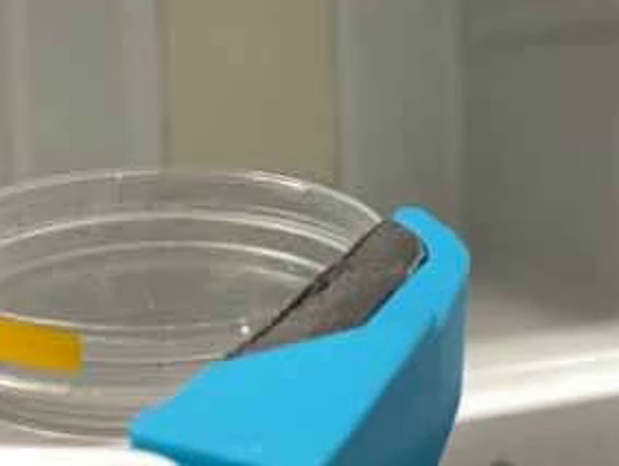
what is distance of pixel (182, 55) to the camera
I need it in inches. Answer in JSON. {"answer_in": 19.8}
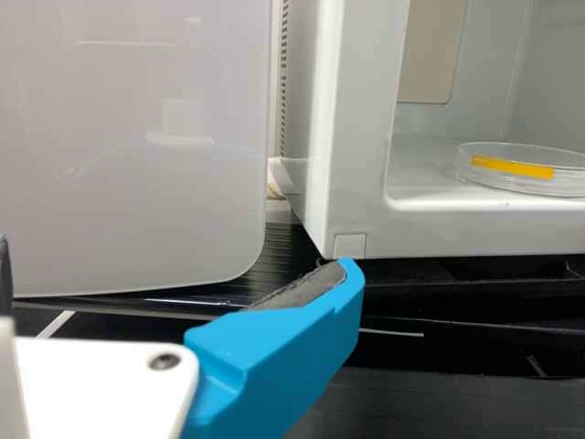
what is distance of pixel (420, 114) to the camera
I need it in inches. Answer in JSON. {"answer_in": 18.0}
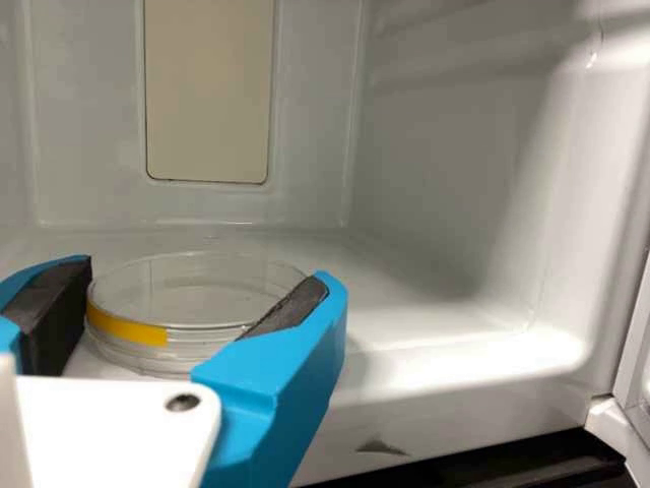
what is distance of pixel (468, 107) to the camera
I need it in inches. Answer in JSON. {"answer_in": 9.5}
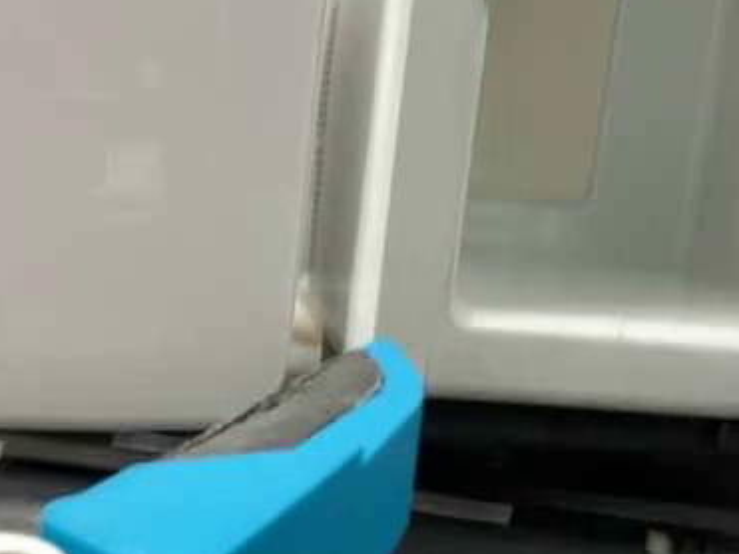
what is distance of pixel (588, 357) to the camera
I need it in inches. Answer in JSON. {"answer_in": 14.9}
